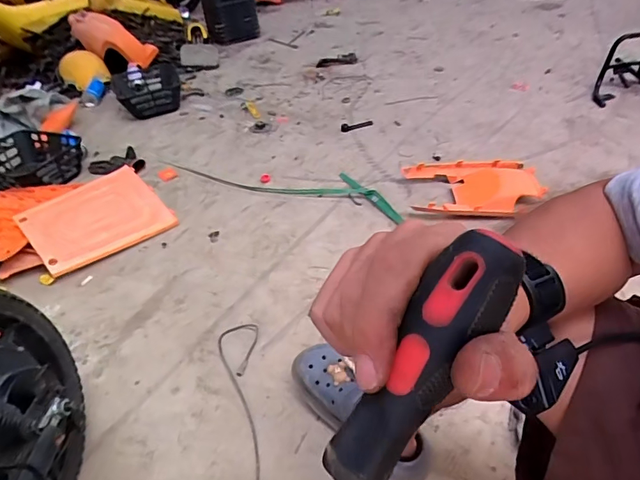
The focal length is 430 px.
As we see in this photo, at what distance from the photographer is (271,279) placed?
1.045 m

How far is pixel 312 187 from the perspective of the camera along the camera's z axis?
4.362 feet

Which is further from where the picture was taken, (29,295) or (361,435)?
(29,295)

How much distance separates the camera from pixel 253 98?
193.0cm

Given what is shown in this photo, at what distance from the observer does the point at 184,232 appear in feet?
4.000

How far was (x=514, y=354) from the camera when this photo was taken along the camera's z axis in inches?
5.44

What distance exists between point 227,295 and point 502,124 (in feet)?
4.060

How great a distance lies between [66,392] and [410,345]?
0.777 meters

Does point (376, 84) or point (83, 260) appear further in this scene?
point (376, 84)

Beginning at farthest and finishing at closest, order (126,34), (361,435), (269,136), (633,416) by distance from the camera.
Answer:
(126,34) > (269,136) > (633,416) > (361,435)

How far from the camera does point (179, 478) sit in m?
0.705

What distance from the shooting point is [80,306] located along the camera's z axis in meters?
1.036

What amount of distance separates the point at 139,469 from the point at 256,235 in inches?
24.21

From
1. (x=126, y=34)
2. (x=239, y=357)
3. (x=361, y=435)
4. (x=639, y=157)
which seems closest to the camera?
(x=361, y=435)

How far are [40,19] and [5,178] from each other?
1.254 m

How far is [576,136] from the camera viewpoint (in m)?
1.475

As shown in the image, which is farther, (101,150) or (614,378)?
(101,150)

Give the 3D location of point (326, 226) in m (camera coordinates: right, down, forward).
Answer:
(0.017, -0.036, 1.186)

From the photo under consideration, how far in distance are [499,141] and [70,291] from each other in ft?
4.503

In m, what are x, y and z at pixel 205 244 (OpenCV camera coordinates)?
(-0.307, 0.013, 1.170)

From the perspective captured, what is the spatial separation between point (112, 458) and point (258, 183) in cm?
86.3

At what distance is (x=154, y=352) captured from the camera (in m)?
0.902

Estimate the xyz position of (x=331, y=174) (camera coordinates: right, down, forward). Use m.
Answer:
(0.037, -0.212, 1.398)
